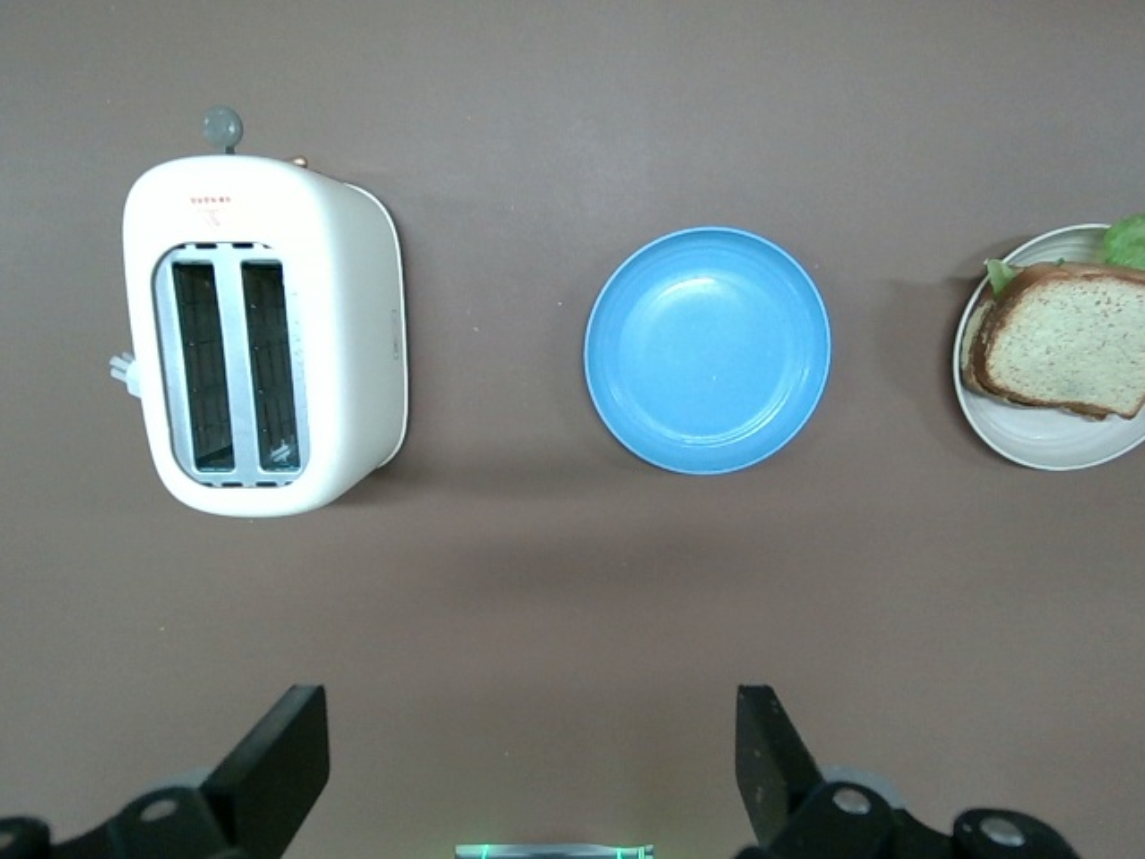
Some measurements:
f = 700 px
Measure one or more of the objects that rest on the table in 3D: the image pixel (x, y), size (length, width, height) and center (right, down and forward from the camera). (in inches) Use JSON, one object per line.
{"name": "white toaster", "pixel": [269, 376], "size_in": [8.7, 8.6, 6.5], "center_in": [-8.3, -2.9, 19.7]}
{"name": "blue plate", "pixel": [707, 349], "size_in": [7.7, 7.7, 0.7], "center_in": [4.3, -2.5, 22.6]}

